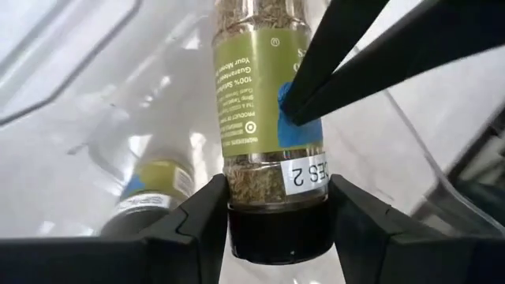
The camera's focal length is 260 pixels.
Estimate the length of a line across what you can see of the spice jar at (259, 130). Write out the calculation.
Actual size ≈ 3.8 cm
Opposite edges: (221, 134), (321, 126)
Size in pixels = √((321 − 221)² + (134 − 126)²) = 100 px
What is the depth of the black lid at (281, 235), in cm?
9.2
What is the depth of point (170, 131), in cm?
19.5
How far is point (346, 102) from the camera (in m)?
0.071
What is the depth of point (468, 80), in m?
0.253
